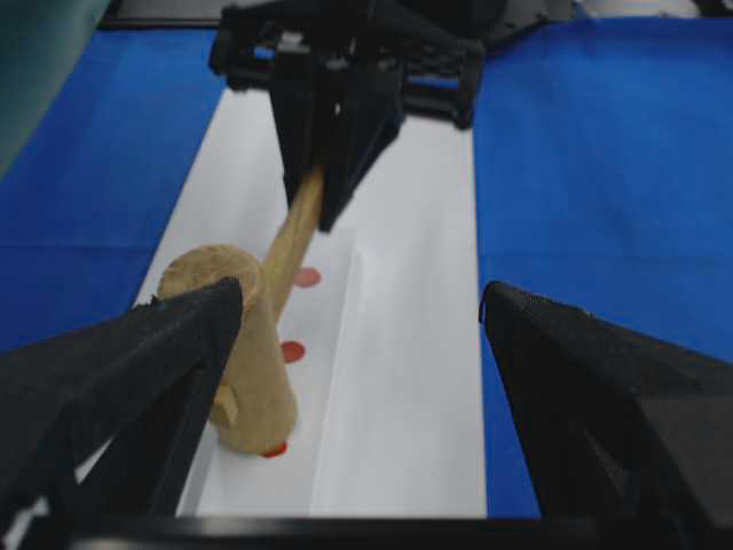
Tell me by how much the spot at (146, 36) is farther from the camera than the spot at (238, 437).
Estimated 38.5 centimeters.

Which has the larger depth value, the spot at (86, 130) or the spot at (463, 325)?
The spot at (86, 130) lies farther out.

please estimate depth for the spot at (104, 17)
The spot at (104, 17) sits about 75.6 centimeters away.

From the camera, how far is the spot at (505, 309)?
14.7 centimeters or so.

